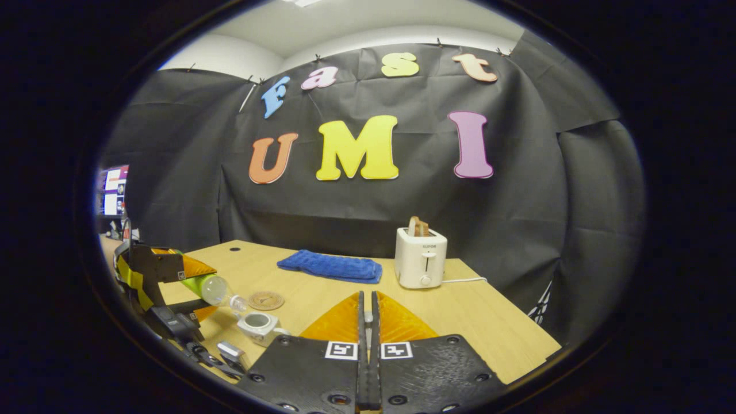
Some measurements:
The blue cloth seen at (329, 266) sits 23.4 inches from the camera.
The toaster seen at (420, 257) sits 17.7 inches from the camera.
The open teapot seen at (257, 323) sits 7.8 inches from the camera.
